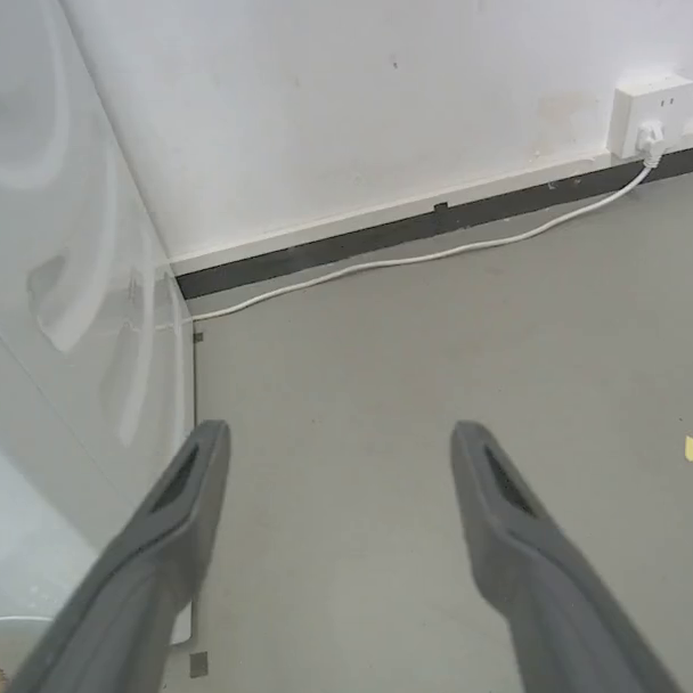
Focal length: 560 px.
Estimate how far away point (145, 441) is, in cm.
47.8
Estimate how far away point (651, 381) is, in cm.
60.5
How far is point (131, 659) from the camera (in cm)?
6.5
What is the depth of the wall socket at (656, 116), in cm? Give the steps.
True size ≈ 11.1 cm
Edges: (612, 116), (690, 116)
Size in the image = 690 - 612 = 78 px
Depth = focal length × true size / size in the image = 560 × 11.1 / 78 = 79.7 cm
